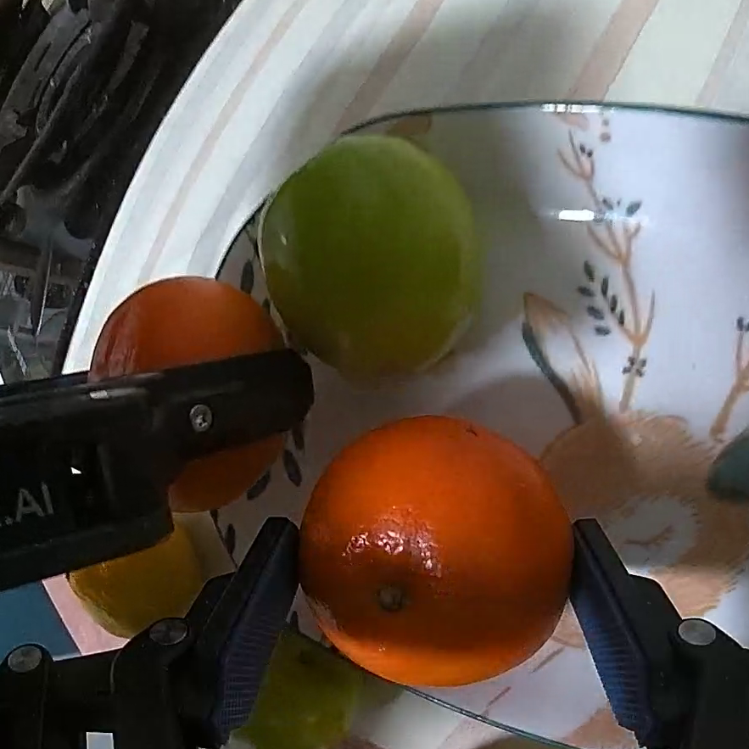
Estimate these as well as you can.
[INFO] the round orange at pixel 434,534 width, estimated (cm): 5.5
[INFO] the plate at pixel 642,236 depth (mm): 125
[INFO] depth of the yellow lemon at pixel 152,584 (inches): 6.5
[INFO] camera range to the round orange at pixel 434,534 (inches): 3.6
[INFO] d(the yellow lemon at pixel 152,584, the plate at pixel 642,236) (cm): 19.8
